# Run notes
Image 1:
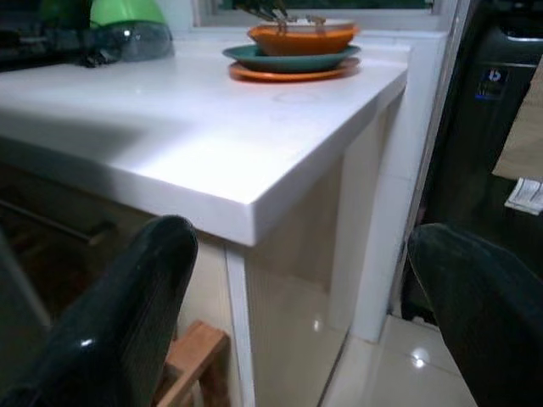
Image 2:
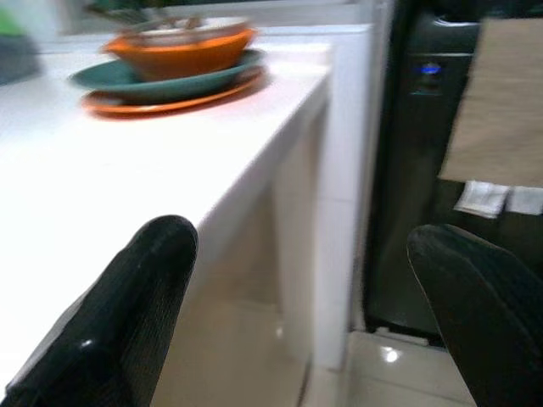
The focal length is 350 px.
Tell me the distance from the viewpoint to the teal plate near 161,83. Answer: Somewhere near 33.8 centimeters.
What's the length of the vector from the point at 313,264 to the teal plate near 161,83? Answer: 50.0 centimeters
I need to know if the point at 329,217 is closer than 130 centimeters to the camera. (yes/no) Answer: Yes
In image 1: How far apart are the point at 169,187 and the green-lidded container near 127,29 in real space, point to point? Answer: ~67.9 centimeters
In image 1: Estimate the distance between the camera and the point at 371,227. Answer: It's about 83.6 centimeters away.
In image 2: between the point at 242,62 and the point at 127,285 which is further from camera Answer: The point at 242,62.
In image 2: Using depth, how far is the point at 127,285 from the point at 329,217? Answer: I get 60.2 centimeters.
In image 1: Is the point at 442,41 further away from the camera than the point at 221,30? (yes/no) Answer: No
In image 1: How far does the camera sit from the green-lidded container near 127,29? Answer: Close to 76.2 centimeters.
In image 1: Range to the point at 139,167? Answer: Roughly 27.6 centimeters from the viewpoint.
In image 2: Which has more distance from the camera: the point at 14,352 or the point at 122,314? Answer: That would be the point at 14,352.
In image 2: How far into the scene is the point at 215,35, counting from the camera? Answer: It's roughly 35.5 centimeters from the lens.
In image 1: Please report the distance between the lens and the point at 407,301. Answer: Its depth is about 105.9 centimeters.
